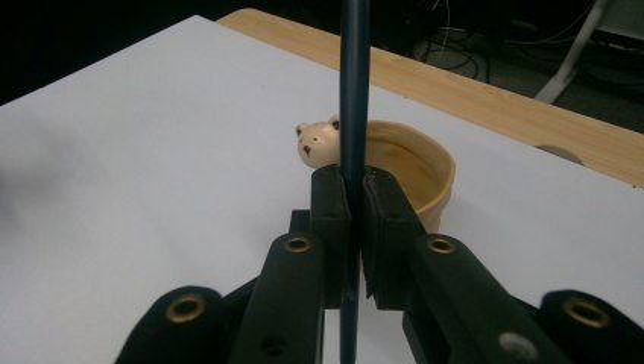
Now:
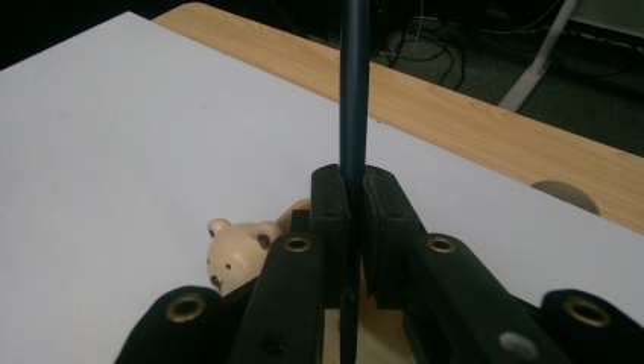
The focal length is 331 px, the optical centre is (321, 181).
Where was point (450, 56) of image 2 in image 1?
[475, 65]
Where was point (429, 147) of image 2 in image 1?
[445, 116]
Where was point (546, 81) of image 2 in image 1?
[571, 89]
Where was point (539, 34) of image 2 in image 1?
[566, 44]
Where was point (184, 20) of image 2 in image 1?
[240, 22]
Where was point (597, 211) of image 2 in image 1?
[583, 167]
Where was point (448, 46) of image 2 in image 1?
[474, 55]
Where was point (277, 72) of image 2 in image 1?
[319, 62]
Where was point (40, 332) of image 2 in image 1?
[154, 231]
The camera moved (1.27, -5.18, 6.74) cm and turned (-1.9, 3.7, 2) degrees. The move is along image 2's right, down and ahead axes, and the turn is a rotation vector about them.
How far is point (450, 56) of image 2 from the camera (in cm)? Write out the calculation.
In image 1: (475, 65)
Lens distortion: small
With the camera's turn undone = (475, 65) rotated by (1.9, -3.7, -2) degrees = (447, 51)
Shift in y = 51 - 56 = -5 px, too small to triangulate
Depth by eye ≈ 152.1 cm
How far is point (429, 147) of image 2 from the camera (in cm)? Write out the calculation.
In image 1: (445, 116)
Lens distortion: small
With the camera's turn undone = (445, 116) rotated by (1.9, -3.7, -2) degrees = (419, 102)
Shift in y = 102 - 147 = -45 px
Pixels from centre = 102 - 181 = -79 px
Depth = (focal length · move down - pixels from centre · move ahead) / shift = (331 · (-5.18) - (-79) · 6.74) / (-45) = (-1714.58 - (-532.46)) / (-45) = -1182.12 / (-45) = 26.3 cm
